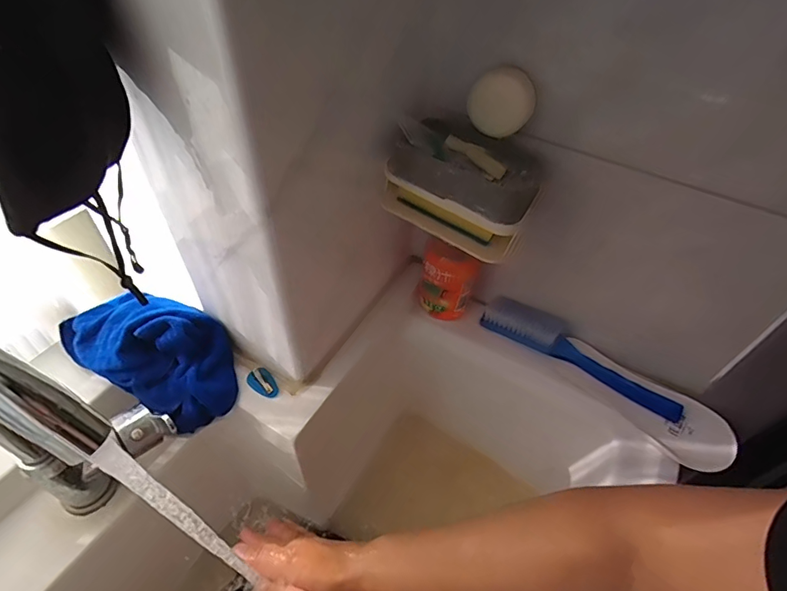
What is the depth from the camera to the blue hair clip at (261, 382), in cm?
45.3
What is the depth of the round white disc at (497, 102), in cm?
36.5
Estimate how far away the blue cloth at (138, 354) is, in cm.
45.6
